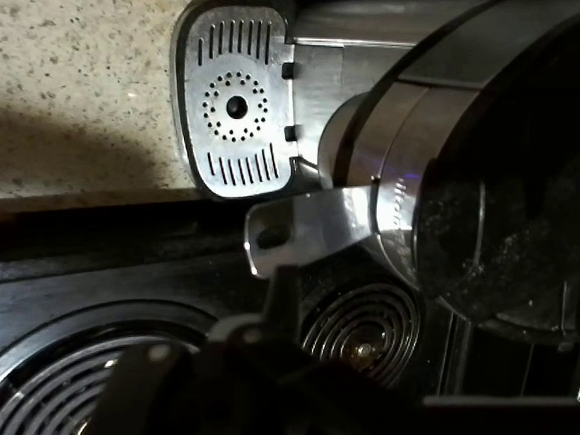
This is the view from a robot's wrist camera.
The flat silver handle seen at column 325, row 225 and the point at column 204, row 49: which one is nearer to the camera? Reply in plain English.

The flat silver handle seen at column 325, row 225 is nearer the lens.

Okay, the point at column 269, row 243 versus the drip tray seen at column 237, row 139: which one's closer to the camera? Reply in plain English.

Closer: the point at column 269, row 243

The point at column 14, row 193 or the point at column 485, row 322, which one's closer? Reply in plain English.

The point at column 485, row 322 is closest.

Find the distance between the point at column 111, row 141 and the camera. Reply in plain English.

About 0.419 m from the camera.

